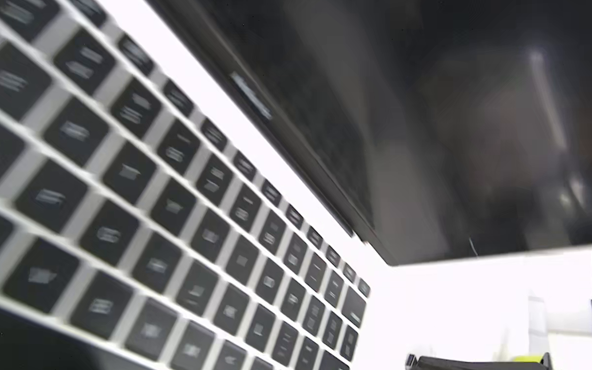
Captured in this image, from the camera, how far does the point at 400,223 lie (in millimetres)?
200

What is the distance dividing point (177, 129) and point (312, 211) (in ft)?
0.289

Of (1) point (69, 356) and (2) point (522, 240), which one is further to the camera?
(2) point (522, 240)

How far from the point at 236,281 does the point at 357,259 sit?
101mm

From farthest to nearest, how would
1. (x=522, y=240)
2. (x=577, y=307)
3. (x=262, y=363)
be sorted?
1. (x=577, y=307)
2. (x=522, y=240)
3. (x=262, y=363)

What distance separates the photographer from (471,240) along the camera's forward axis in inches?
7.76

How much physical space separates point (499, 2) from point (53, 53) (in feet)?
0.411

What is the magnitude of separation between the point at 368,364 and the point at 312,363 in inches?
2.49

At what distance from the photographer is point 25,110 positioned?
0.267 ft

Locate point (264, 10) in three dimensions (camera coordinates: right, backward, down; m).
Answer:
(-0.012, -0.115, -0.056)

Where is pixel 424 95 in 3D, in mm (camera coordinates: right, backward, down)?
(45, -130, -30)

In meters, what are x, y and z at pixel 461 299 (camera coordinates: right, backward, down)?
(0.173, -0.385, 0.117)

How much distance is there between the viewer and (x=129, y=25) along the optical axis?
0.107 m

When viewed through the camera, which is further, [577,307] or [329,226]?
[577,307]

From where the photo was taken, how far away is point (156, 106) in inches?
4.46

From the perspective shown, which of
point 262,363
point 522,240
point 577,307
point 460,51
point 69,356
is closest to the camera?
point 69,356

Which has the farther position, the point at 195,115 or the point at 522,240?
the point at 522,240

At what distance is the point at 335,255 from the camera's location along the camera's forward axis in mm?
197

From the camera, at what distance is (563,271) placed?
71.5 centimetres

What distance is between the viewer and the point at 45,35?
0.087m

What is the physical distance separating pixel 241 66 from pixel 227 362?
0.114 m

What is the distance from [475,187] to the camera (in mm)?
164

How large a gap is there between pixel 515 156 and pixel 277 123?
0.313ft
